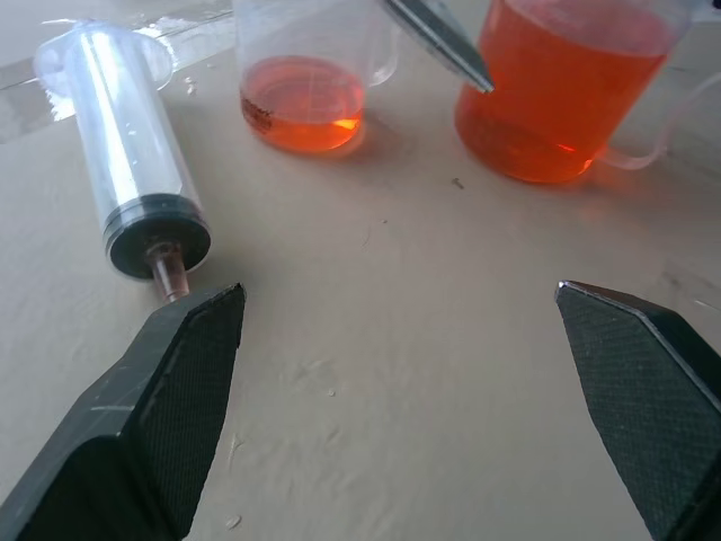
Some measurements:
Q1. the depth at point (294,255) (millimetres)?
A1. Point (294,255) sits about 186 millimetres away.

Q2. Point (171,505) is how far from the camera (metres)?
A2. Roughly 0.063 metres from the viewpoint.

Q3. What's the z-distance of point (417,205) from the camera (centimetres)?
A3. Estimated at 22.1 centimetres.

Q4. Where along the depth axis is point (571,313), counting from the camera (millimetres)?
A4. Somewhere near 96 millimetres.

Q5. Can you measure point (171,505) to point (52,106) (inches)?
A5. approx 9.5 inches

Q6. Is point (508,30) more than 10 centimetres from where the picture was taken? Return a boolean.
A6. True

